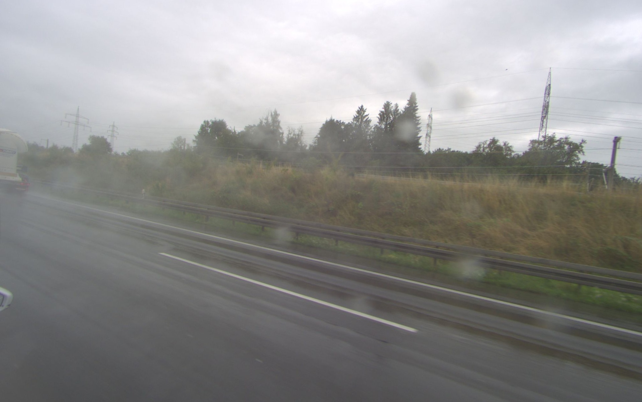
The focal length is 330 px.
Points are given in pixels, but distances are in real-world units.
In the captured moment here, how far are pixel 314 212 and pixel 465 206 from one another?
8.04m

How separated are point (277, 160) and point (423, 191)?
11.5 metres

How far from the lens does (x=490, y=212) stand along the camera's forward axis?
16128 mm

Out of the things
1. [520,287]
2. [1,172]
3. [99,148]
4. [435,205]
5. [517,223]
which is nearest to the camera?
[520,287]

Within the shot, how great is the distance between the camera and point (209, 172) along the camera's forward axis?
26880 mm

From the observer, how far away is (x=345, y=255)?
12.5 metres

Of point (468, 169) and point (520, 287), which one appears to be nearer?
point (520, 287)

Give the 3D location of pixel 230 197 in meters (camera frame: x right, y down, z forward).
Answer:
(-5.98, -0.78, 21.36)

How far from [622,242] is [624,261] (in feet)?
2.82

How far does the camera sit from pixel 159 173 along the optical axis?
90.2 ft

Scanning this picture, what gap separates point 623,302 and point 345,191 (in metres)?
14.0

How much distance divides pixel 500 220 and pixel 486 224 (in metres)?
0.55

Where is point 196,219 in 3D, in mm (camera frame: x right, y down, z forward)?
(-6647, 467, 17398)

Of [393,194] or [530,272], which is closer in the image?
[530,272]

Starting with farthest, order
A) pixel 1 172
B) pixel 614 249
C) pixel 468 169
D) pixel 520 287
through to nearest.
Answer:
pixel 468 169
pixel 1 172
pixel 614 249
pixel 520 287

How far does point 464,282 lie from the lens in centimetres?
1032

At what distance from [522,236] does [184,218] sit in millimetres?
16284

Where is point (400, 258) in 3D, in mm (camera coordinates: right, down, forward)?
(2736, 1637, 11582)

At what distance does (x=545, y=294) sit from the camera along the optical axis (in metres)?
9.28

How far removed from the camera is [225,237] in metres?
12.1

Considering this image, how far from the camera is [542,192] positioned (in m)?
17.0

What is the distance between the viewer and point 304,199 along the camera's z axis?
67.8ft

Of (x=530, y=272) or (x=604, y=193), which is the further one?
(x=604, y=193)
